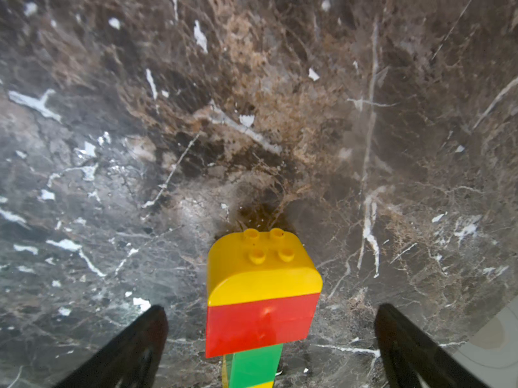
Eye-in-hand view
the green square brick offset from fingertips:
Left 0.5 in, down 2.6 in, forward 0.6 in
